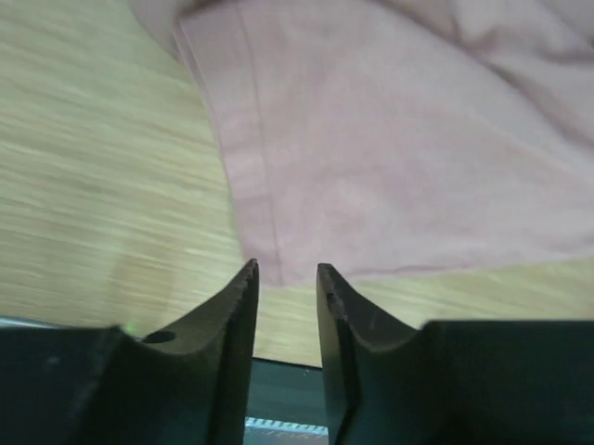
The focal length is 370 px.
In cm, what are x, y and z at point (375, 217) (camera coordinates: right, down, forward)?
(5.7, -0.5, 27.0)

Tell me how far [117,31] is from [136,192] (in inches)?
3.89

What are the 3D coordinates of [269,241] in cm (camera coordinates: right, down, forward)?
(-2.1, 1.3, 27.7)

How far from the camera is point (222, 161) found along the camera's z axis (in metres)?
0.24

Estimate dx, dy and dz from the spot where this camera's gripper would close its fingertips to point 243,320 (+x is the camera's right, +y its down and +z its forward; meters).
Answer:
(-0.011, 0.007, -0.055)

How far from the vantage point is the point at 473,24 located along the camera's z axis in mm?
198

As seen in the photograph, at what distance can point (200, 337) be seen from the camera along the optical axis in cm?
7.5

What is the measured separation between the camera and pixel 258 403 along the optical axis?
0.41 metres

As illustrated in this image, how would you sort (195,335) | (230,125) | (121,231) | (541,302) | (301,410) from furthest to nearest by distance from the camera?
(301,410)
(541,302)
(121,231)
(230,125)
(195,335)

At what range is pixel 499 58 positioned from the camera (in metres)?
0.21

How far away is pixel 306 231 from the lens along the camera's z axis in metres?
0.27

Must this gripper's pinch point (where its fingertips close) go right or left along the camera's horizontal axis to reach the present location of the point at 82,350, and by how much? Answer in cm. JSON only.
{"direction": "left", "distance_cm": 1.6}

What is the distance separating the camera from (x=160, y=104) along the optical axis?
21.3 cm

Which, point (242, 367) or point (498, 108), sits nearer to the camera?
point (242, 367)

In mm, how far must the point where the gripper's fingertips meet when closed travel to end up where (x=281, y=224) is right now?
121

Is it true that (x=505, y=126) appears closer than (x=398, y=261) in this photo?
Yes

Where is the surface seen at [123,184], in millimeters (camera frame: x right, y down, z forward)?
(-116, -26, 242)

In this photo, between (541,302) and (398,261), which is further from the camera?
(541,302)

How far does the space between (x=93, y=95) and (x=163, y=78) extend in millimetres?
43

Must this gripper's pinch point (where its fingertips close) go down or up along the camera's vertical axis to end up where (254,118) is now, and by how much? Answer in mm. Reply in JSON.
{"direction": "up", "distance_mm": 83}

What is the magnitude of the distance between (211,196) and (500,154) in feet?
0.66

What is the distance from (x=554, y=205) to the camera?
273mm

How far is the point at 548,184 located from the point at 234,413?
0.28m

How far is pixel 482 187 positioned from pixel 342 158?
0.11 meters

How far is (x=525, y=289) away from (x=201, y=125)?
311mm

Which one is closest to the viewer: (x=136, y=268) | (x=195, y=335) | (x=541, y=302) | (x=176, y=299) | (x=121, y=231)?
(x=195, y=335)

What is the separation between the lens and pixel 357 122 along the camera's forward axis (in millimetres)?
227
